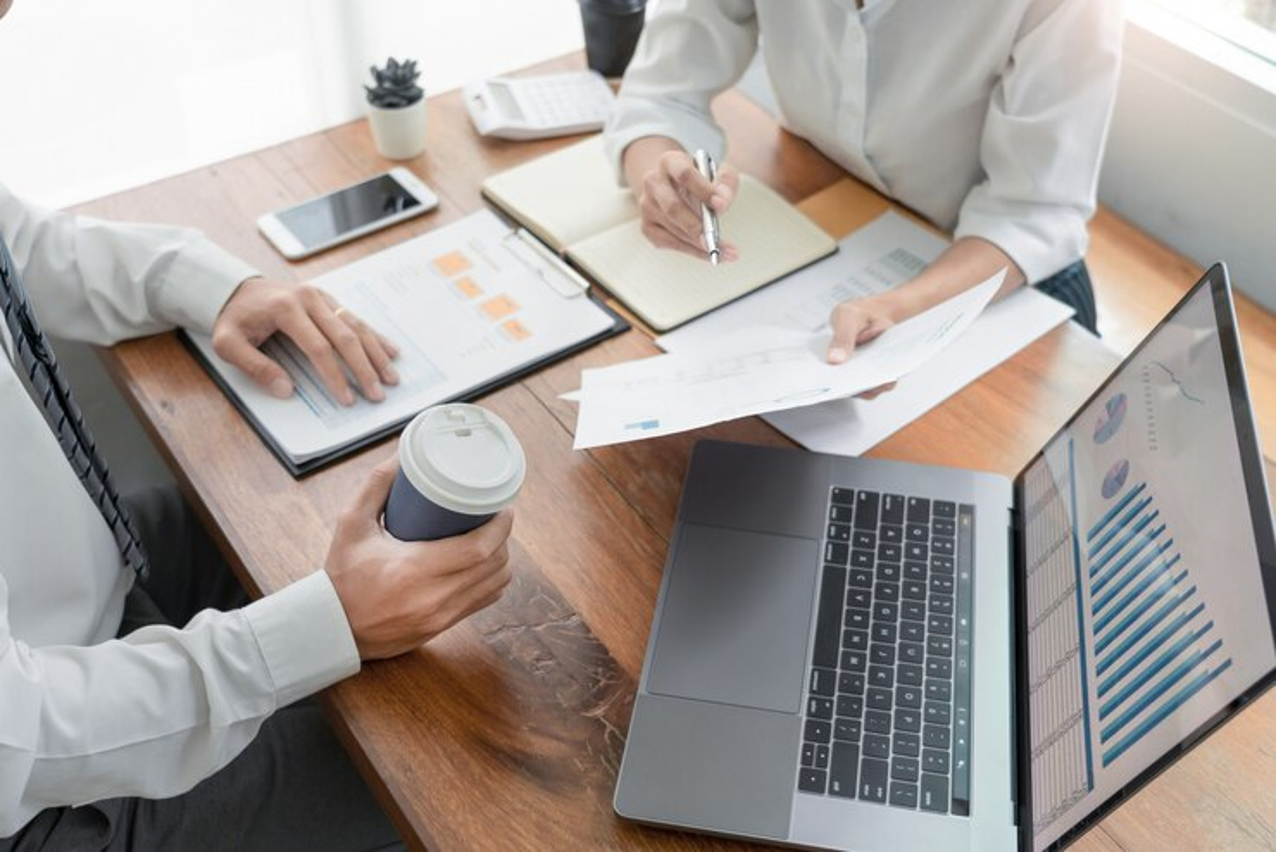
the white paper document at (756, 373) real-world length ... 31 cm
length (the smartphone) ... 14 cm
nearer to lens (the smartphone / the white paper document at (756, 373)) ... the white paper document
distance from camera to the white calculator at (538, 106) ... 151 cm
